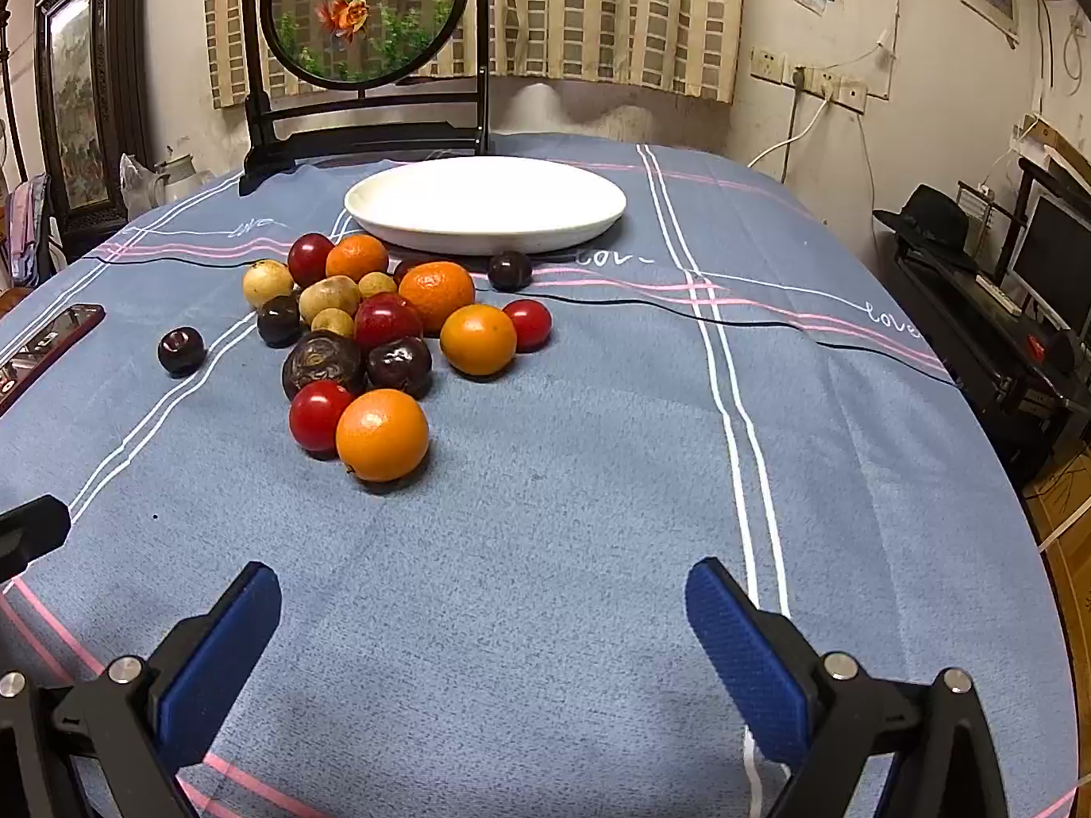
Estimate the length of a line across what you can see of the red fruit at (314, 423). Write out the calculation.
Actual size ≈ 3.3 cm
Opposite edges: (307, 452), (327, 380)
Apparent size = √((327 - 307)² + (452 - 380)²) = 75 px
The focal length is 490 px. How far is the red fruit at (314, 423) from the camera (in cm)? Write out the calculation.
Depth = focal length · actual size / apparent size = 490 · 3.3 / 75 = 21.6 cm
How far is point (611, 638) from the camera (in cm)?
14.9
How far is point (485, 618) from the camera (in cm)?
15.6
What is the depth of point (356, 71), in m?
0.521
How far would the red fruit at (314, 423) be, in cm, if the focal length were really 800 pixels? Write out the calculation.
Depth = focal length · actual size / apparent size = 800 · 3.3 / 75 = 35.2 cm
